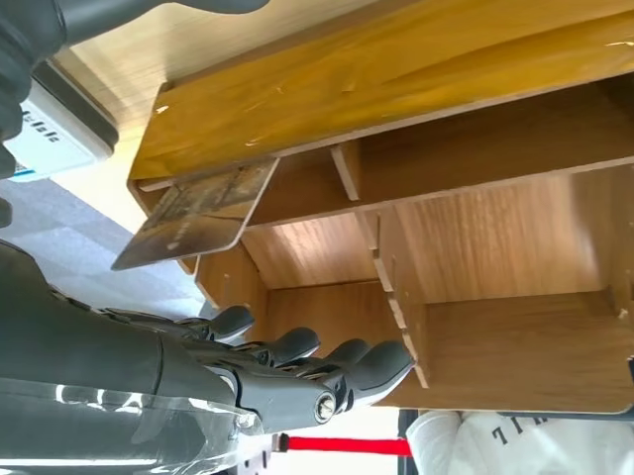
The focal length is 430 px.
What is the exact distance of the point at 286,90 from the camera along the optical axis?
0.168 metres

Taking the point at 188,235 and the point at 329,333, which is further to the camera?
the point at 329,333

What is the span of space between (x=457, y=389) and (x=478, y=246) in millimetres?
76

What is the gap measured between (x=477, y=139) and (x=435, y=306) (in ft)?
0.406

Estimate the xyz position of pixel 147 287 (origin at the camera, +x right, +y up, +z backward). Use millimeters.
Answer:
(-1127, -333, -2773)

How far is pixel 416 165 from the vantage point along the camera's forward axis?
162 mm

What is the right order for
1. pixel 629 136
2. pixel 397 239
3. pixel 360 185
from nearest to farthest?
pixel 629 136, pixel 360 185, pixel 397 239

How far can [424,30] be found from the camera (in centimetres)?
14.6

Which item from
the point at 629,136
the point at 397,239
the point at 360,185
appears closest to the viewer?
the point at 629,136

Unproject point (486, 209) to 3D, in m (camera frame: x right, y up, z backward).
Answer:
(0.081, 0.013, -0.207)

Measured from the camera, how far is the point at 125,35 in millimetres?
194

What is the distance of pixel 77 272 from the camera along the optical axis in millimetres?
2596

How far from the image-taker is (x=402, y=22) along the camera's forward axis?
153 mm

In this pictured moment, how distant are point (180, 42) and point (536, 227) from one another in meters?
0.189

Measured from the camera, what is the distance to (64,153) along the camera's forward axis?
228 mm

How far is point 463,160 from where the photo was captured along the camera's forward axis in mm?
154

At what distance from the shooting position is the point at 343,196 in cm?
16.9

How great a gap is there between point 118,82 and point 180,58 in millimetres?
42

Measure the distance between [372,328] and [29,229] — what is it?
241.0 centimetres

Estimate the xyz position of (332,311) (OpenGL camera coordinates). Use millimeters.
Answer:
(9, -44, -252)

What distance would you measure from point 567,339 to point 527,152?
0.121 metres

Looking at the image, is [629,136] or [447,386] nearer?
[629,136]
